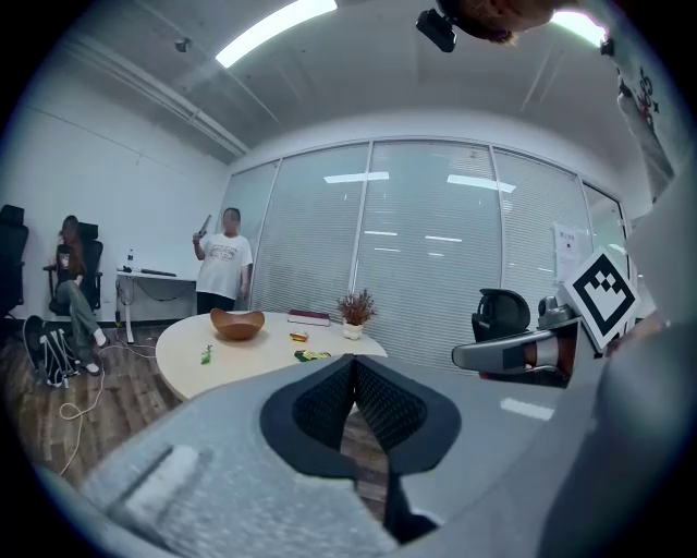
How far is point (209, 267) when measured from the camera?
131.1 cm

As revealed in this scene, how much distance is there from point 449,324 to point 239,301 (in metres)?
2.039

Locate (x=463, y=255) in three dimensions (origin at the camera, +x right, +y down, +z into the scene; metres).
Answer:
(0.783, -0.147, 1.020)

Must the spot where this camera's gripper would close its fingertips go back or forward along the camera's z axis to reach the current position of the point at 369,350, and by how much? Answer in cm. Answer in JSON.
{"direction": "forward", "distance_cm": 62.4}

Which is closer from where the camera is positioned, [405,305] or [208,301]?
[405,305]

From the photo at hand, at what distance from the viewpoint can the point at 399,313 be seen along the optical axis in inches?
44.51

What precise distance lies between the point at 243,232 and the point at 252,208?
306 millimetres

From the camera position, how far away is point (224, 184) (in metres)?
2.007

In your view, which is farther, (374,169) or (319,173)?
(319,173)

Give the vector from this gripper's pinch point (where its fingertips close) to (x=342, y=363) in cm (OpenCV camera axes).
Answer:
(-1.3, 0.0, -1.6)

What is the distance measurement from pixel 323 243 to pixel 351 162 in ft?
2.679

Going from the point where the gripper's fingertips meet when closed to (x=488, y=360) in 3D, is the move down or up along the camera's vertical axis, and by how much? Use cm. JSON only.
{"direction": "down", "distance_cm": 2.8}

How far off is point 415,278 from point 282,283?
3.764ft

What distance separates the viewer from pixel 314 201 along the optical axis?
1.439 metres

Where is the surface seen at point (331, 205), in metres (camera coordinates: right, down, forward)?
(-0.175, -0.627, 1.377)

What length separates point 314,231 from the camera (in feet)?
4.612

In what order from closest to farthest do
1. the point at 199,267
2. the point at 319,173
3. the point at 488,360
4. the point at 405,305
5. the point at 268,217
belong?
the point at 488,360
the point at 405,305
the point at 319,173
the point at 268,217
the point at 199,267

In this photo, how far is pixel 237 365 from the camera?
40.0 cm

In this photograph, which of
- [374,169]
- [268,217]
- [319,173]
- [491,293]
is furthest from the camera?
[268,217]

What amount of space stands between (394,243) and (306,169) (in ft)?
4.025

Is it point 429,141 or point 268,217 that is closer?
point 429,141

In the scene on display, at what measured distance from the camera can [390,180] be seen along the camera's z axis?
1.228m

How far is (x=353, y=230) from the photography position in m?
1.295

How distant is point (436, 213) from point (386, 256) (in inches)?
19.77

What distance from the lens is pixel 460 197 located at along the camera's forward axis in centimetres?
104.4

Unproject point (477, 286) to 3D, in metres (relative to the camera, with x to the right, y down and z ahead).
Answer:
(0.870, 0.066, 0.974)

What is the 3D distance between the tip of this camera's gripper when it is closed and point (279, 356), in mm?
541
